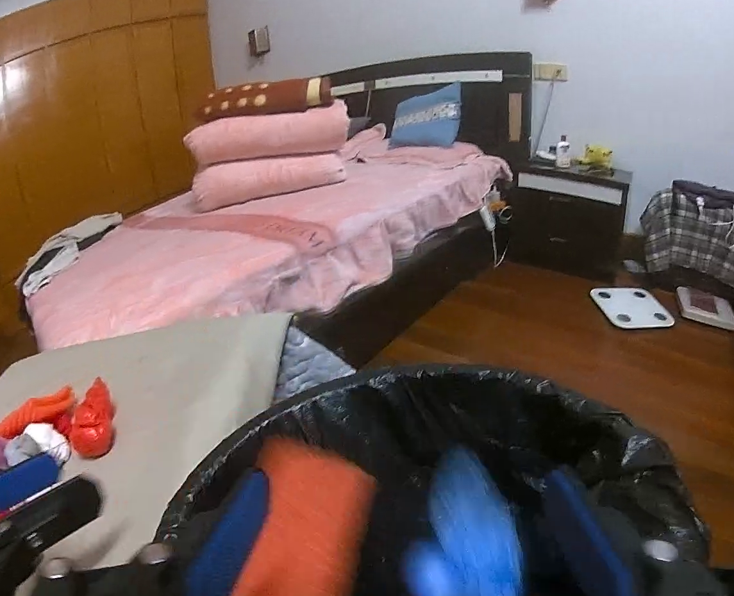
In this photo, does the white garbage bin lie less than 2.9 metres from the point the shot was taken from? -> not in the image
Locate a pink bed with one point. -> 253,247
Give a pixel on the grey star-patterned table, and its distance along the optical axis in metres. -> not visible
